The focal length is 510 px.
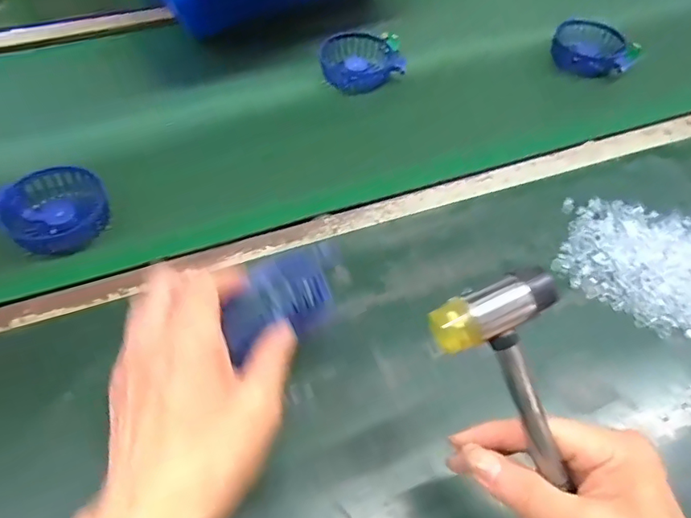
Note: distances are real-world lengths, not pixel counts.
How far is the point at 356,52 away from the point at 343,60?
0.022 meters

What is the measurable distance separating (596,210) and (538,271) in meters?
0.307

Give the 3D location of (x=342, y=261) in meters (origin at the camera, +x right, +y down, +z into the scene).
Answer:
(-0.003, 0.002, 0.453)

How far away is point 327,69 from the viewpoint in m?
0.614

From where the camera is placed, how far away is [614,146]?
58.9cm

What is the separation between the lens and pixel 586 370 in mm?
406

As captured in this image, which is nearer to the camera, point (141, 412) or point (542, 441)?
point (141, 412)

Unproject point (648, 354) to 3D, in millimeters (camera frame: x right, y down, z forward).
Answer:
(248, 78, 420)

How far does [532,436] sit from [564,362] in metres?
0.172

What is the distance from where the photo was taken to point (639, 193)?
0.514m

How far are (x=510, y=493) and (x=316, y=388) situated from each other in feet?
0.565

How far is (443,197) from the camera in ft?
1.689

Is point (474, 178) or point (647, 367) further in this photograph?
point (474, 178)

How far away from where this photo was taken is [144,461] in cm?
21.9

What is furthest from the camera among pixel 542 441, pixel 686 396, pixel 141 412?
pixel 686 396

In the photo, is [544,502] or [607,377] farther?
[607,377]

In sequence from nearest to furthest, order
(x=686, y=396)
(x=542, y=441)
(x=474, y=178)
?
(x=542, y=441)
(x=686, y=396)
(x=474, y=178)

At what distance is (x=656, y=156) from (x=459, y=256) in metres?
0.256

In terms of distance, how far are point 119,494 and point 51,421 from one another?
0.659ft

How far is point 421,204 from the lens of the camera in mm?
508

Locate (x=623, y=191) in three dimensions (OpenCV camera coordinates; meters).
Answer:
(0.278, -0.067, 0.514)

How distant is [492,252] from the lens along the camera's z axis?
1.551ft

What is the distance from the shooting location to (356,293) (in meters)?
0.440
